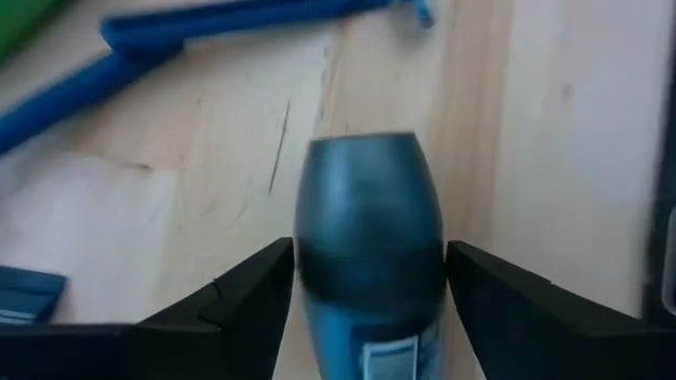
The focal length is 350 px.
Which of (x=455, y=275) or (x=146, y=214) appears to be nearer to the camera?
(x=455, y=275)

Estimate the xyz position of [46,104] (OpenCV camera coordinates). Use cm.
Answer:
(-10.9, -3.2, 12.9)

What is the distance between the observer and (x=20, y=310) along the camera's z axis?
122 millimetres

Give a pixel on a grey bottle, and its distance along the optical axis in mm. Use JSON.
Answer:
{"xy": [368, 254], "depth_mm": 88}

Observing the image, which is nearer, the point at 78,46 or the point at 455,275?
the point at 455,275

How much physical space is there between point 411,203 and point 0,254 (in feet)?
0.507

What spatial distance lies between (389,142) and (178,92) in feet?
0.311

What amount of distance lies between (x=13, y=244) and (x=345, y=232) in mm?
134

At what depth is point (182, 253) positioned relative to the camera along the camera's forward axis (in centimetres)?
13.3

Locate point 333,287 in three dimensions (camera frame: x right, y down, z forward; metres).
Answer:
(-0.001, 0.026, 0.091)

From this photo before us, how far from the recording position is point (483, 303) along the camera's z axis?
8.5 cm

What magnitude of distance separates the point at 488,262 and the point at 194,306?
2.74 inches

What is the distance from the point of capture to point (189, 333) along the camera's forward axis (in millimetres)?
47

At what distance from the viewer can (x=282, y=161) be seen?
13.6 centimetres

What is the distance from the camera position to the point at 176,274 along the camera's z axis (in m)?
0.134

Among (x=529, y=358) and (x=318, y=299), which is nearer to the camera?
(x=529, y=358)

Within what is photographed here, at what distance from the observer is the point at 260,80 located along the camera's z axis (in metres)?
0.140

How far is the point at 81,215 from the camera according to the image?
136 mm
